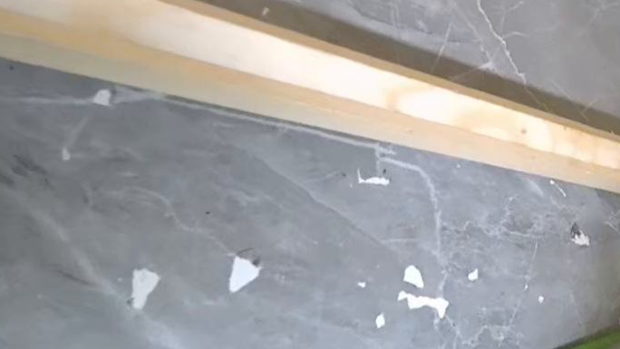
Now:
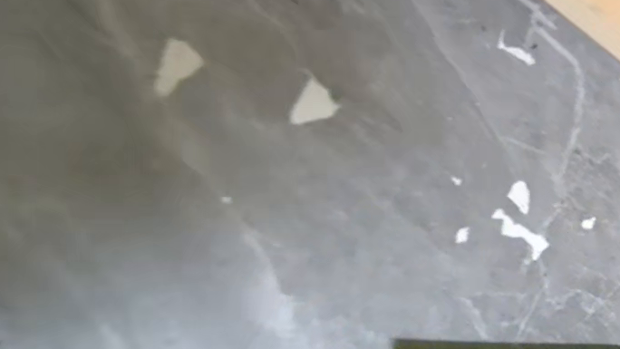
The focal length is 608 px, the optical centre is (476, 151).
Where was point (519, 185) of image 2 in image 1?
[410, 268]
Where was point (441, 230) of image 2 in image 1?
[364, 323]
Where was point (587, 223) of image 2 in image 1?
[472, 275]
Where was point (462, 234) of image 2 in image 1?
[380, 319]
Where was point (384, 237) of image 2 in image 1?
[323, 343]
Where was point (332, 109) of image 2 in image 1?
[256, 271]
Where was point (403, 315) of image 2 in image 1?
out of view
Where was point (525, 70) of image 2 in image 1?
[384, 189]
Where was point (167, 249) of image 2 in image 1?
out of view
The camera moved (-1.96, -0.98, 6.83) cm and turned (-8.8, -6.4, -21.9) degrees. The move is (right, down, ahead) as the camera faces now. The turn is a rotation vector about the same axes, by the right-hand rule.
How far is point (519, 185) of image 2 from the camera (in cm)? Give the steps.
Same point in image 1: (410, 268)
Lens distortion: small, but non-square pixels can throw off triangulation
Depth ≈ 17.6 cm
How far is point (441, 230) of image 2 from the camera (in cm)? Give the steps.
Same point in image 1: (364, 323)
Lens distortion: small, but non-square pixels can throw off triangulation
Depth ≈ 16.3 cm
